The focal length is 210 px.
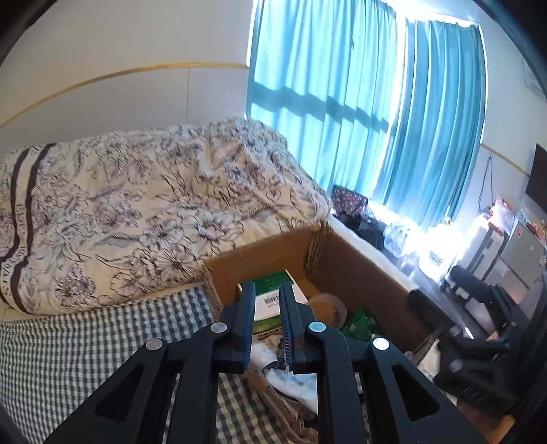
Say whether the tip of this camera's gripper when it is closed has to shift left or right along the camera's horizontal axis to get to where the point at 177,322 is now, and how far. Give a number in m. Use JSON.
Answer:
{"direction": "left", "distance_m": 0.165}

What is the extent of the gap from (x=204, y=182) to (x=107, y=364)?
481 millimetres

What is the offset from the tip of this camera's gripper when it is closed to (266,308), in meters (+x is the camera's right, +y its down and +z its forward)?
(0.003, 0.074, 0.167)

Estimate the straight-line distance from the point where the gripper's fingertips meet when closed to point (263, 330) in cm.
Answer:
21.5

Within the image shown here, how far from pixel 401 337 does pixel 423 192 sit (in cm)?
196.3

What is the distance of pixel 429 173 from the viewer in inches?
58.38

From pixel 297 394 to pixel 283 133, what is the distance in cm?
143.0

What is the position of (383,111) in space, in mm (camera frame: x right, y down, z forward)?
(1127, -1170, 1515)

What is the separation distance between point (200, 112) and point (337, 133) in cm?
106.2

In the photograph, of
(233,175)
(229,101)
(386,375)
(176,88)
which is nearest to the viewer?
(386,375)

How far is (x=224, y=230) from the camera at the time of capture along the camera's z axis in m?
0.453

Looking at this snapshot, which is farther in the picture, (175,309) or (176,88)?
(176,88)

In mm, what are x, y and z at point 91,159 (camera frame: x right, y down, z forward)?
(-567, -244, 480)

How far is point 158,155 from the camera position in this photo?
0.539 metres

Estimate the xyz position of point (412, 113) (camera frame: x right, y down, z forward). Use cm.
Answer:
(142.9, -117.4, 141.9)

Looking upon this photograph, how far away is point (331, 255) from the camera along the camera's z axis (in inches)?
14.38

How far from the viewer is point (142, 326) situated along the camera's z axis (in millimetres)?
326

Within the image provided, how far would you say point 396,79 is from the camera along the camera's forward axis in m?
1.340

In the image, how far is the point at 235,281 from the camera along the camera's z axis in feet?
1.064

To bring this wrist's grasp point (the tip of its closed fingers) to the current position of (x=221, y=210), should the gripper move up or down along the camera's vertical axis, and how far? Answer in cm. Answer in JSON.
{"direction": "up", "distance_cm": 9.0}

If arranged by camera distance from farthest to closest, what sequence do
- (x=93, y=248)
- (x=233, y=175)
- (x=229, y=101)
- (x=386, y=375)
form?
1. (x=229, y=101)
2. (x=233, y=175)
3. (x=93, y=248)
4. (x=386, y=375)

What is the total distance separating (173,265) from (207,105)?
933 mm

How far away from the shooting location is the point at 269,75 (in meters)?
1.031

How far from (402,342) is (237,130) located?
0.694m

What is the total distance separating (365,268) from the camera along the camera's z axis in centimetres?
30.2

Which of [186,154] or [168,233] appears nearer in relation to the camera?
[168,233]
